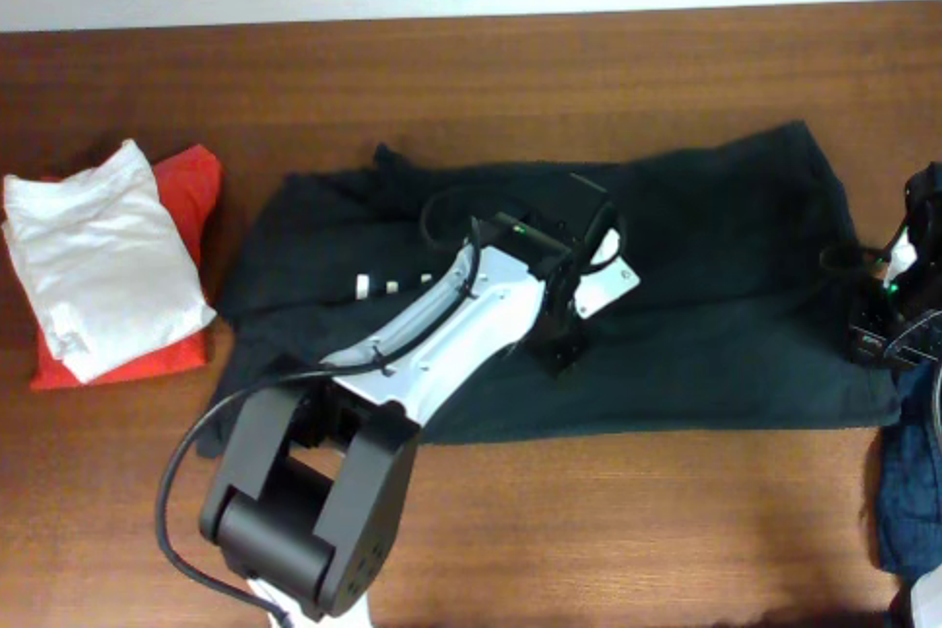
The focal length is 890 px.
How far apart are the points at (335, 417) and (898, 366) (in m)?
0.572
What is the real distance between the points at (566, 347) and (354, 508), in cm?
36.2
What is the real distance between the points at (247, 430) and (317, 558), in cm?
7.8
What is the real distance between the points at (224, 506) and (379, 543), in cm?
8.6
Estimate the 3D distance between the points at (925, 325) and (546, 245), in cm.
37.9
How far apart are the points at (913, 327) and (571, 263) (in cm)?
35.3
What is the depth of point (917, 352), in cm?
83.3
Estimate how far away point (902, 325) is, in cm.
81.8
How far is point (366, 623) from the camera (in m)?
0.640
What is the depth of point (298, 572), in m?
0.473
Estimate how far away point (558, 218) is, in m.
0.708
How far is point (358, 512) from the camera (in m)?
0.461
